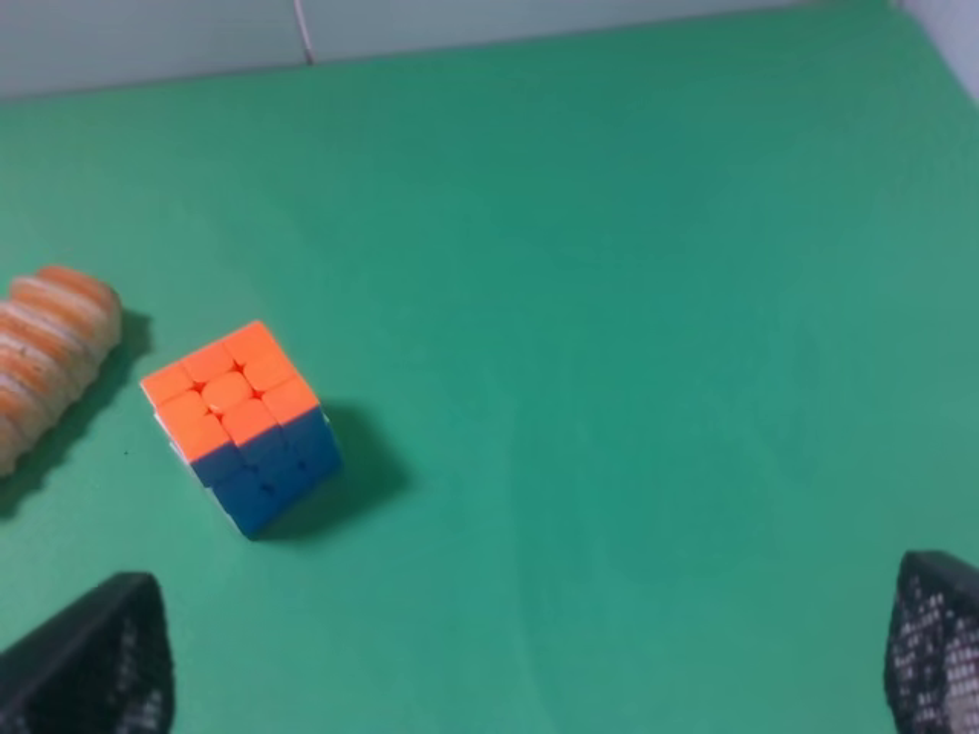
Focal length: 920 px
<question>Could a parallel gripper set to 9 cm close around the cube?</question>
<answer>yes</answer>
<question>How far into the scene is the cube, counting from the camera?</question>
<answer>37.1 cm</answer>
